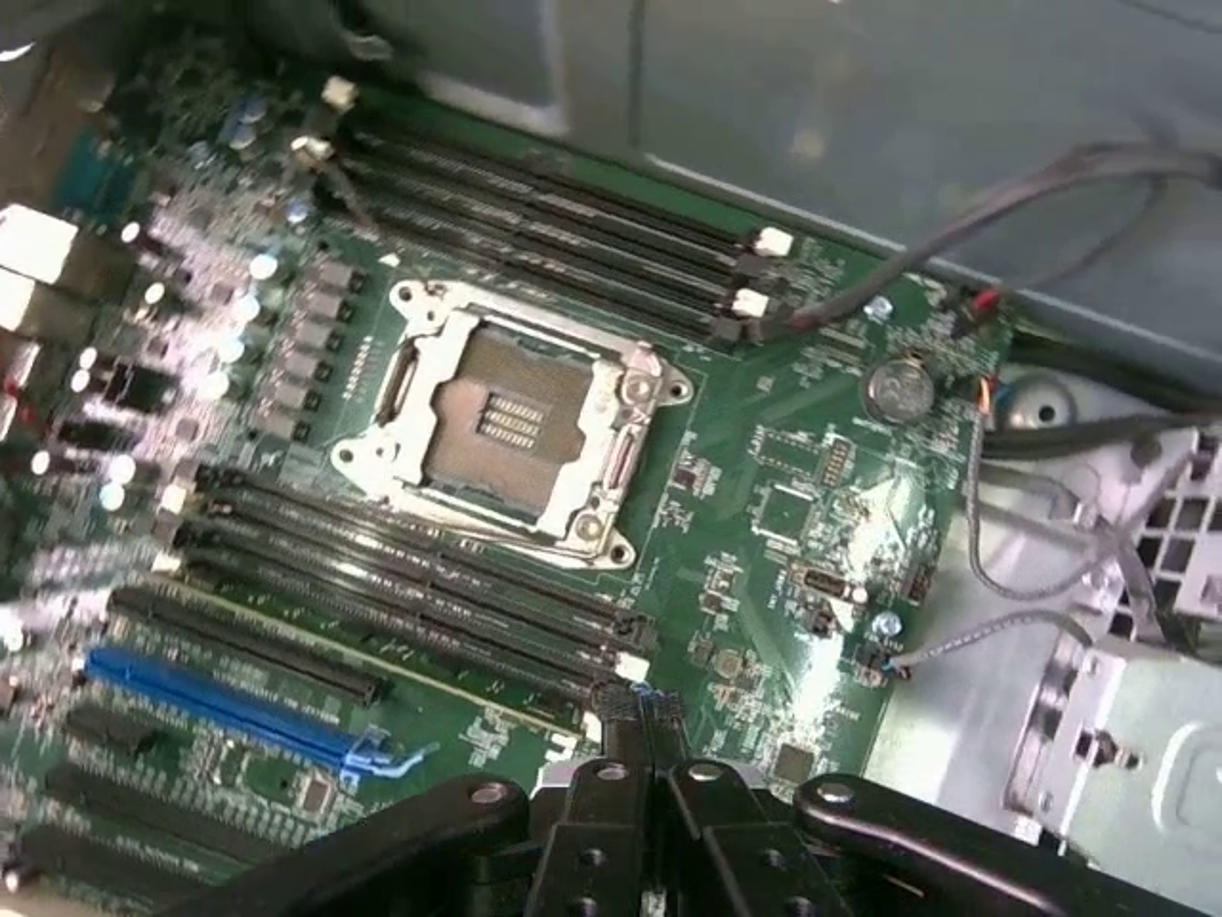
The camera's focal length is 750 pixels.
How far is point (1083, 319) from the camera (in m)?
0.242
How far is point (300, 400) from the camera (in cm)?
23.9
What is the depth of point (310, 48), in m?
0.243
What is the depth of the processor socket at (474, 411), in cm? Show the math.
Real span ≈ 8.4 cm
Opposite edges: (383, 379), (634, 467)
Apparent span = √((634 - 383)² + (467 - 379)²) = 266 px
Distance = focal length × real span / apparent span = 750 × 8.4 / 266 = 23.7 cm
